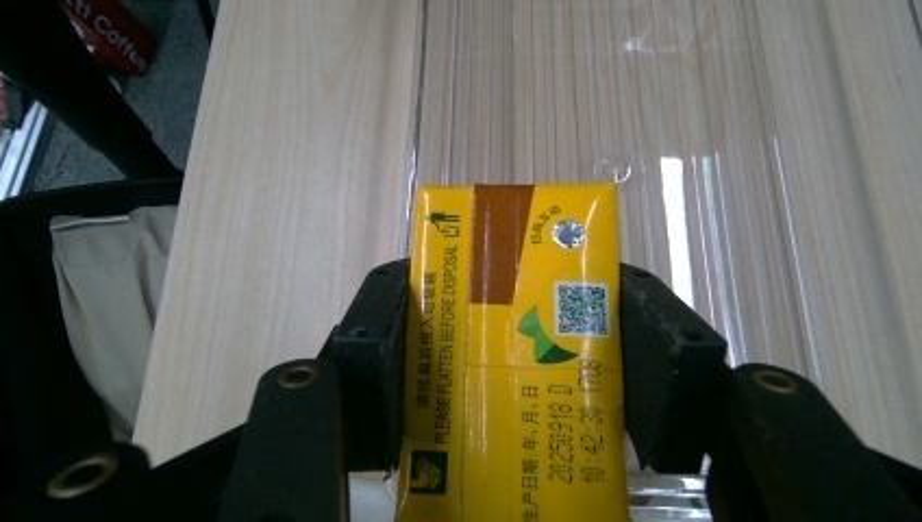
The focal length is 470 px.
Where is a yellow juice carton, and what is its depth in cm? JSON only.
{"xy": [514, 449], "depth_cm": 6.9}
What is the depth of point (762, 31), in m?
0.23
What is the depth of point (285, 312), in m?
0.21
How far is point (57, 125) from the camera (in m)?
1.04
